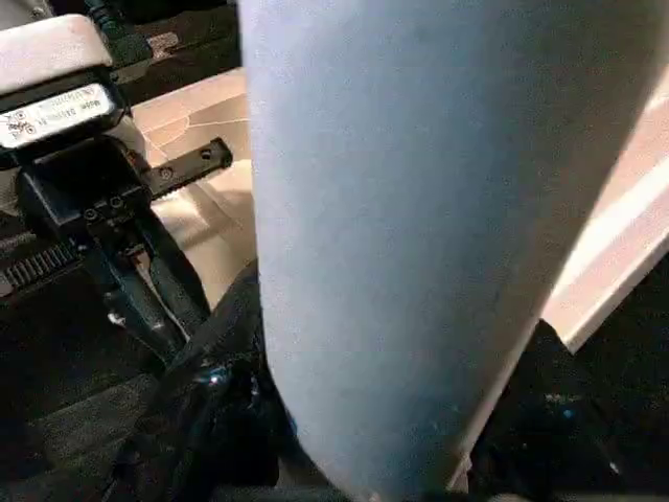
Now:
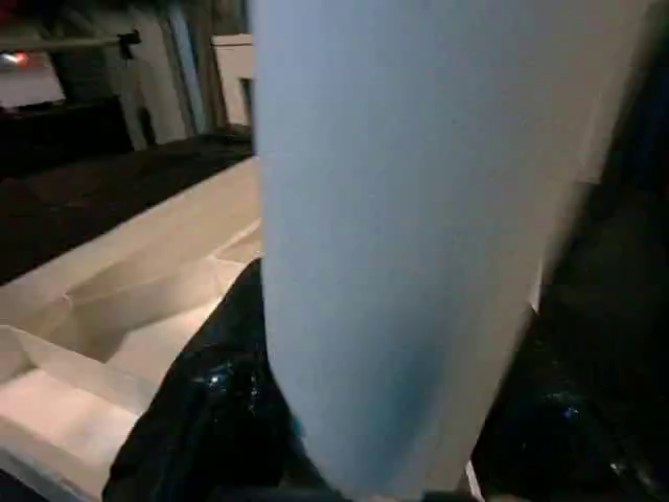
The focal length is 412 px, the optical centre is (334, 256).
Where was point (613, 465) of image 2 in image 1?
on the gripper
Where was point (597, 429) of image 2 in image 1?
on the gripper
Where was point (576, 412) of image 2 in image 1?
on the gripper
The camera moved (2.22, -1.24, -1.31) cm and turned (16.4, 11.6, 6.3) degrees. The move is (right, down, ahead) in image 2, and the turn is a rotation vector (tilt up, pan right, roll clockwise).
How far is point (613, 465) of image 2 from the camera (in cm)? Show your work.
Match in image 1: it moves with the camera, so can't triangulate
Estimated depth ≈ 5.6 cm
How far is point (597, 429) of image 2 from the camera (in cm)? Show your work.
Match in image 1: it moves with the camera, so can't triangulate
Estimated depth ≈ 5.9 cm
